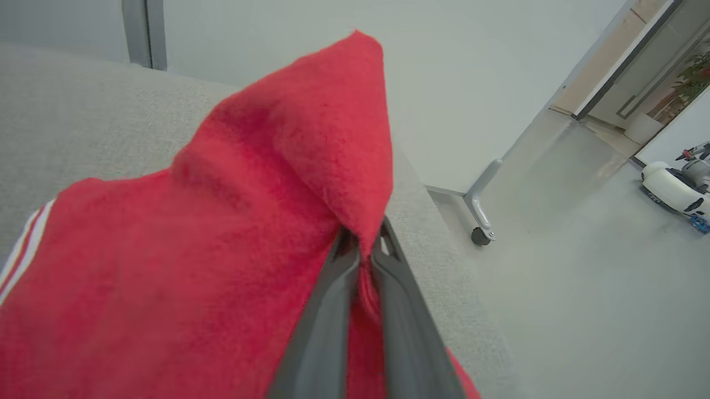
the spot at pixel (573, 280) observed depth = 1007 millimeters
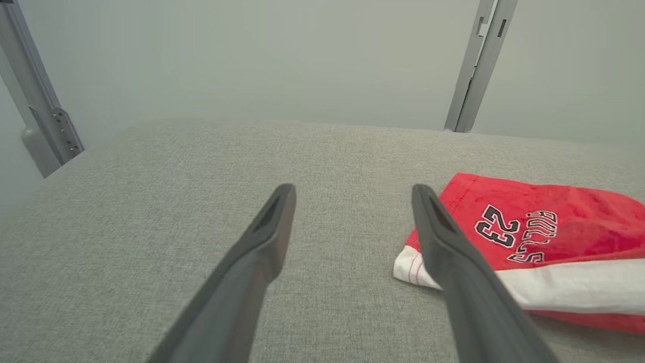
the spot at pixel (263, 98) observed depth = 710 millimeters
